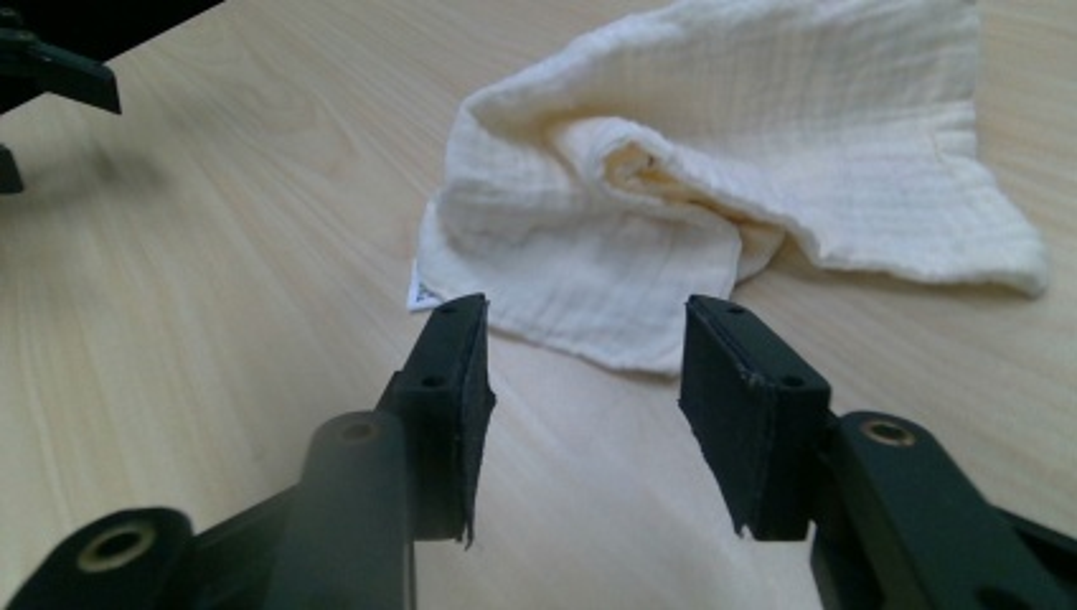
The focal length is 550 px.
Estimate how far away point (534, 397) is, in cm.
18.5
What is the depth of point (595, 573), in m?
0.15
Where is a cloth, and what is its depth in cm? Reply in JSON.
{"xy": [722, 191], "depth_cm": 19.1}
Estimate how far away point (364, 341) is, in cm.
21.3
